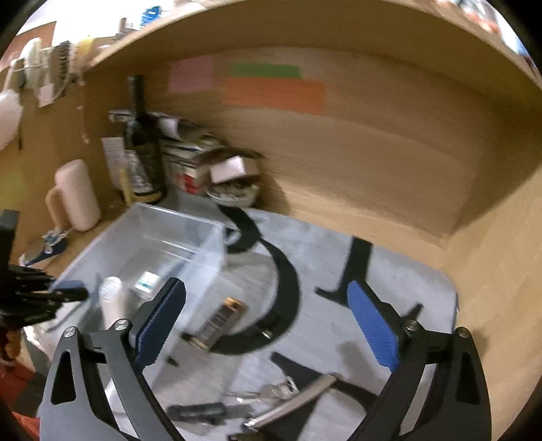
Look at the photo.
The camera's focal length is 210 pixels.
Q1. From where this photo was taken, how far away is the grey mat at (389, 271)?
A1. 0.296 m

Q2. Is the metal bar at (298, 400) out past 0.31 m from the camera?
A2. no

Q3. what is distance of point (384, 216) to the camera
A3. 0.366 m

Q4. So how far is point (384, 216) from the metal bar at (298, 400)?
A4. 0.350 m

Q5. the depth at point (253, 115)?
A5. 0.378 m

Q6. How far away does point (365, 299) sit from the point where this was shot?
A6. 0.088 m

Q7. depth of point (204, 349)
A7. 0.195 m

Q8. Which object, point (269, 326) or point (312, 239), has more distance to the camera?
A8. point (312, 239)

